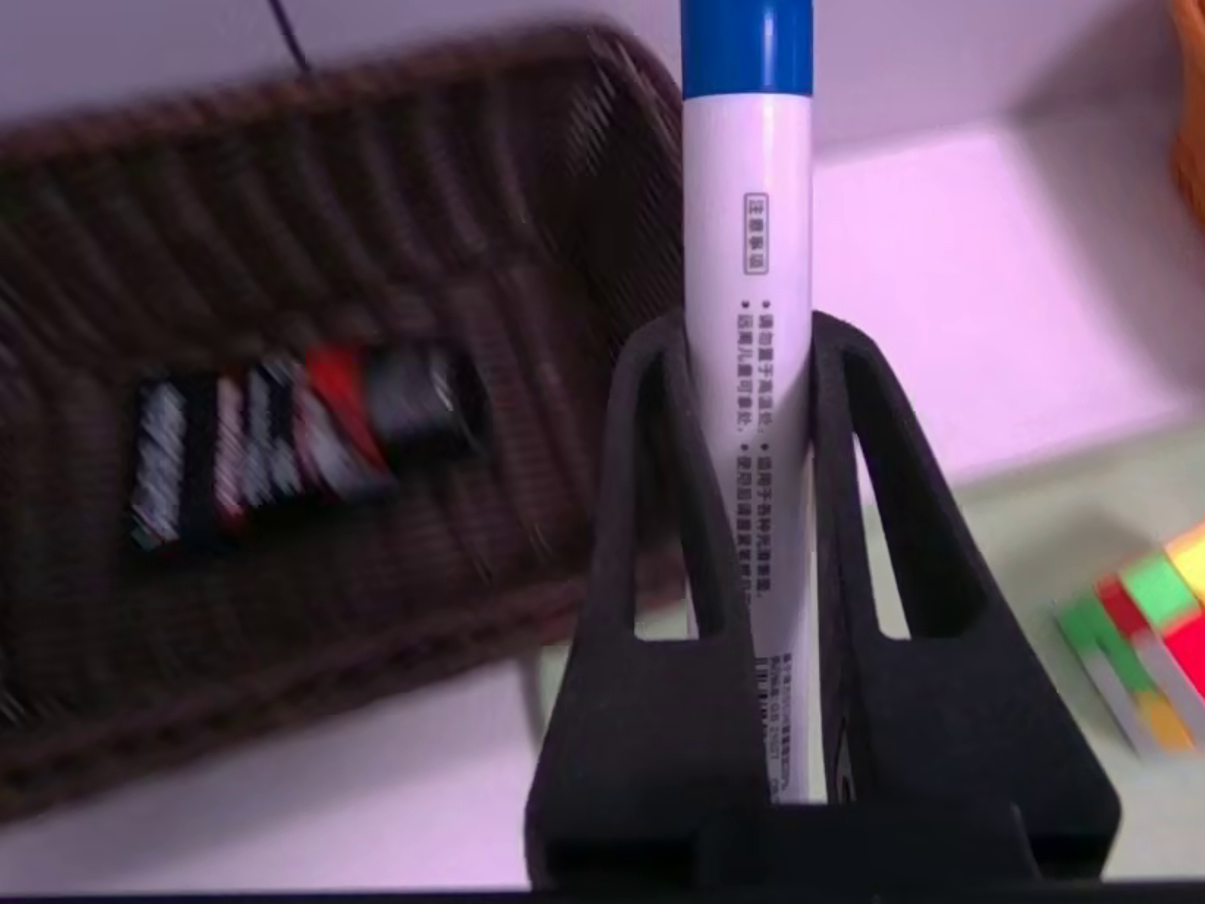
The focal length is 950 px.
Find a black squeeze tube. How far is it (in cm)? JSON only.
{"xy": [279, 439], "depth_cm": 31.3}
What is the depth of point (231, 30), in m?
0.285
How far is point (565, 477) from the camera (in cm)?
35.2
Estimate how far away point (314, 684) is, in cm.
23.0
